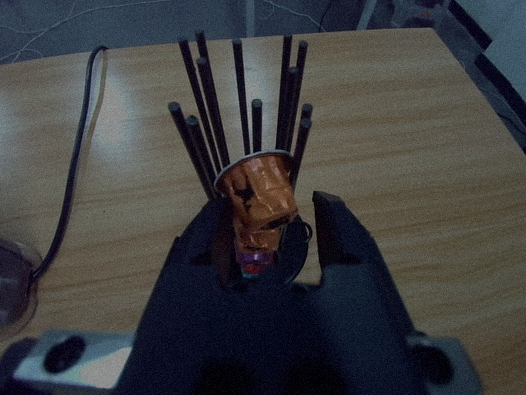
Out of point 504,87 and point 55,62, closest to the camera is point 55,62.
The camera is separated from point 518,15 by 1.30 metres.
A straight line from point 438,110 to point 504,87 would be 1.74 metres long.
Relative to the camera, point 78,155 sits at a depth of 0.30 metres.
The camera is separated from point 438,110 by 0.37 metres.
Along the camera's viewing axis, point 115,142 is 0.31 metres out.
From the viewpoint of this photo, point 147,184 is 0.29 metres away.
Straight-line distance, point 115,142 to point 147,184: 0.08 metres.
